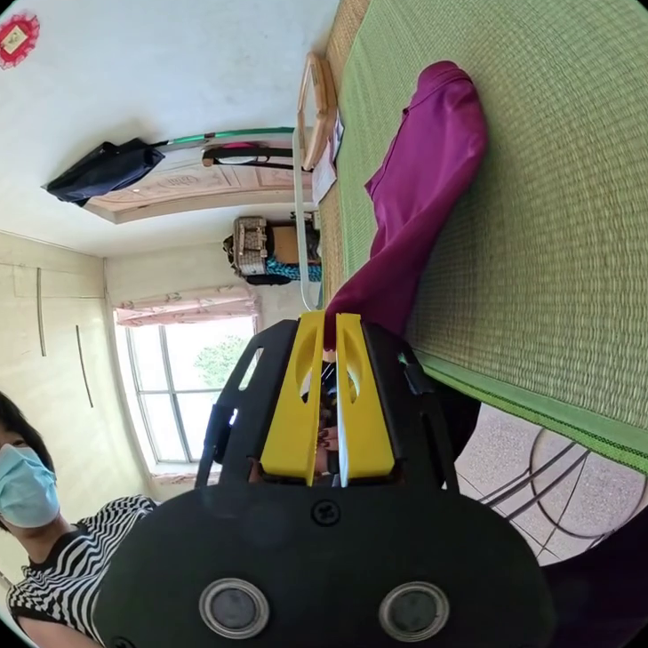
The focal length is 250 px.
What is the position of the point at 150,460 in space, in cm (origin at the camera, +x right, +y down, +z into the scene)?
(-282.9, 220.7, 310.4)

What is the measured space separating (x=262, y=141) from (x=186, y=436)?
152.88 inches

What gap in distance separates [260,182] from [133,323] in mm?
2513

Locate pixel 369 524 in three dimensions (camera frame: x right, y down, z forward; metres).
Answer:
(0.009, 0.042, 0.042)

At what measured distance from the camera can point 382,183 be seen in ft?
1.100

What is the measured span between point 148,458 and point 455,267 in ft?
15.265

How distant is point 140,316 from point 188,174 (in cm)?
226.4

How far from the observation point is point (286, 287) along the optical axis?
114.47 inches

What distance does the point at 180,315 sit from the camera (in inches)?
108.07

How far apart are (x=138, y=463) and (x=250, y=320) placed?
2.985 meters

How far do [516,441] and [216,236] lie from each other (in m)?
3.016

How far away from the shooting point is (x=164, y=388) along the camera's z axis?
10.069 ft

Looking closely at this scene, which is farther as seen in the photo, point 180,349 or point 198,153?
point 180,349

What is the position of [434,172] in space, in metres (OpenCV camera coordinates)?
(0.123, -0.168, 0.231)

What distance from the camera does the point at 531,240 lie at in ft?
0.480

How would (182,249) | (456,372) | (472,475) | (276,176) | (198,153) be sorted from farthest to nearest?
(182,249), (276,176), (198,153), (472,475), (456,372)

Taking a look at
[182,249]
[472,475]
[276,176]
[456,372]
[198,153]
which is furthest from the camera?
[182,249]

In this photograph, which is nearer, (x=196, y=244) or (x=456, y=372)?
(x=456, y=372)

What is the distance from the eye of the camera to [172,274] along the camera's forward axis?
8.906 feet

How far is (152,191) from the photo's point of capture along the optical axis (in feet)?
4.694

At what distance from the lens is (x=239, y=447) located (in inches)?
2.46

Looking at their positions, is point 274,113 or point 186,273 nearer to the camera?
point 274,113

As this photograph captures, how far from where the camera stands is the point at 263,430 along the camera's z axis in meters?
0.067
